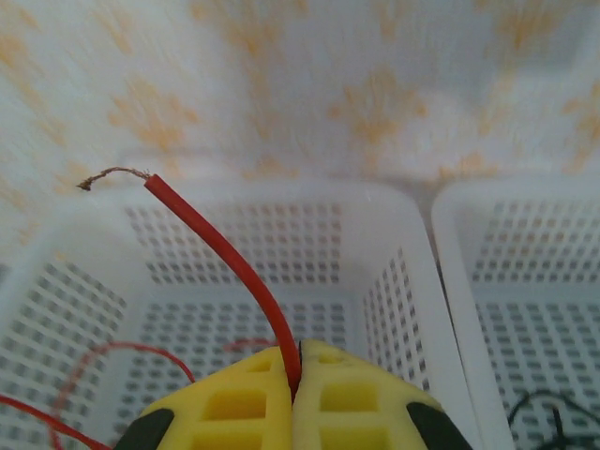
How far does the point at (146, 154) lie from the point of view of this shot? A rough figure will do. In camera coordinates, the point at (146, 154) has a depth of 26 cm.
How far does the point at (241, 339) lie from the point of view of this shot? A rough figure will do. In camera coordinates, the point at (241, 339) has a depth of 30 cm.
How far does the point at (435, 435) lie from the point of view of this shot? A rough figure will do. In camera coordinates, the point at (435, 435) has a depth of 5 cm.
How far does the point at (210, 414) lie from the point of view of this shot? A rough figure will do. In camera coordinates, the point at (210, 414) has a depth of 6 cm.
